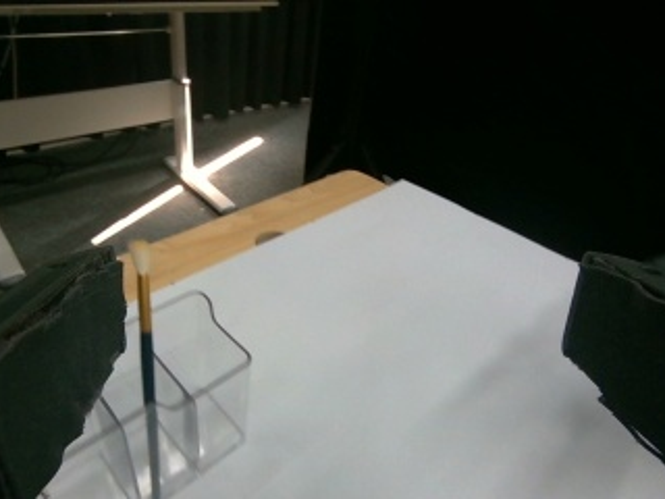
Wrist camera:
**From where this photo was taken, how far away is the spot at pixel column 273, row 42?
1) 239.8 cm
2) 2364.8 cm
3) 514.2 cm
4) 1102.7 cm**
1

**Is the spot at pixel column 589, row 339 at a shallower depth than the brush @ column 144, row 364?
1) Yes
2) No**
1

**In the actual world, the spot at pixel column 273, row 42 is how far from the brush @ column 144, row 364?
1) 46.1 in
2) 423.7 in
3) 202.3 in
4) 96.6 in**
4

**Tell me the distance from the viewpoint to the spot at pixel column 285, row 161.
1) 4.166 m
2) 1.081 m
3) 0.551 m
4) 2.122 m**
4

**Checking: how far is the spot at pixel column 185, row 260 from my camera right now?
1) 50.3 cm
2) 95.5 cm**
1

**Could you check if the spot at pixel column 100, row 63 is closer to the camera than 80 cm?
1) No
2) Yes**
1

